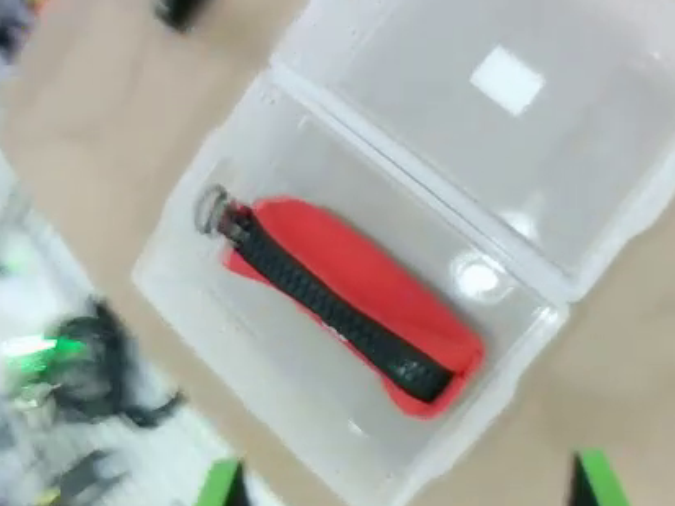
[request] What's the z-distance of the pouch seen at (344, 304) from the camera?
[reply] 38.4 cm
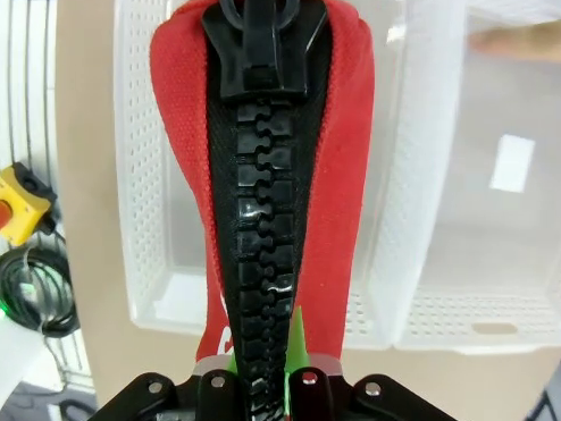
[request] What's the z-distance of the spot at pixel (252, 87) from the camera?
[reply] 8.3 cm
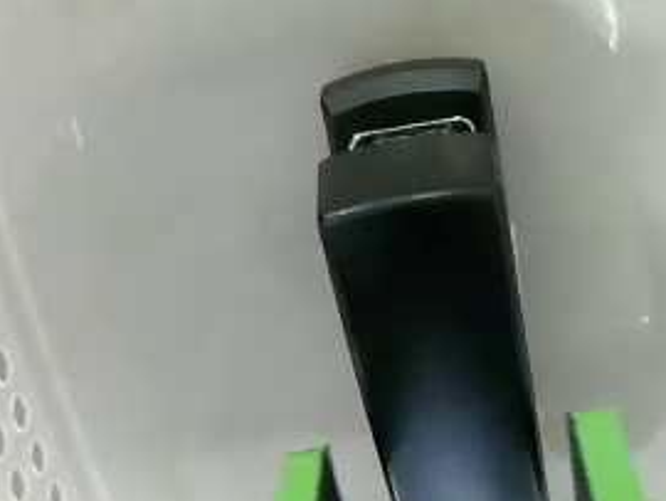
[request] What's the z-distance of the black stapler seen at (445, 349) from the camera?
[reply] 13.8 cm
